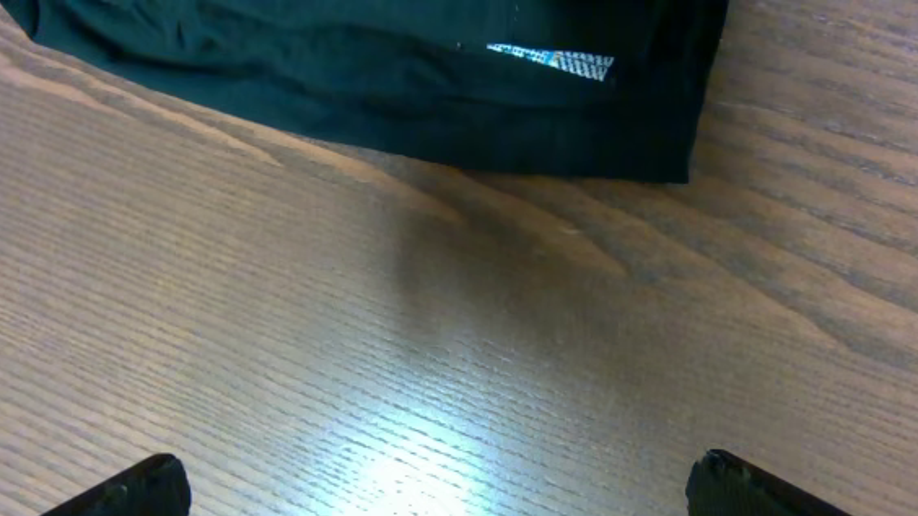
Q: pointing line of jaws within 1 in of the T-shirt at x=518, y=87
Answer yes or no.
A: No
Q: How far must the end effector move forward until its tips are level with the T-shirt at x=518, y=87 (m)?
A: 0.118 m
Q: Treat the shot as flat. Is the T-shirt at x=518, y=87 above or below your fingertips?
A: Above
